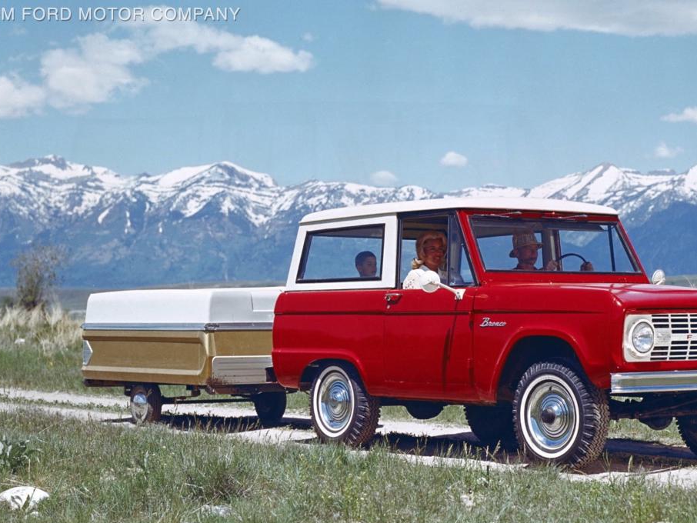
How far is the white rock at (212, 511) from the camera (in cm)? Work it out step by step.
Opposite edges: (199, 510), (230, 511)
Real span ≈ 20.3 cm
Apparent span = √((230 - 199)² + (511 - 510)²) = 31 px
Focal length ≈ 1310 px
Depth = focal length · real span / apparent span = 1310 · 20.3 / 31 = 857.8 cm
